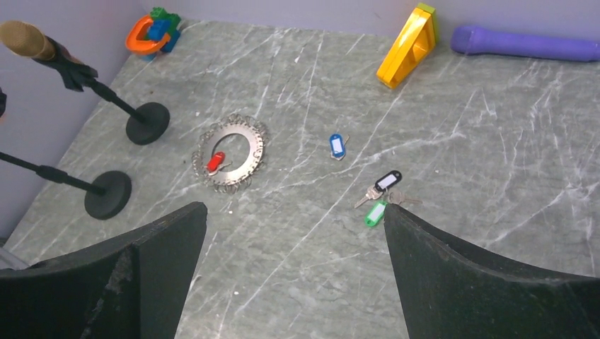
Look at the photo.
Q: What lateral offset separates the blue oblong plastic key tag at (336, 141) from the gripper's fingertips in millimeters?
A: right by 61
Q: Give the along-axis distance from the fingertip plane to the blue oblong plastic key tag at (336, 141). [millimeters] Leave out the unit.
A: 322
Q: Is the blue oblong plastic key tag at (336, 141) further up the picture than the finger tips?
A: yes
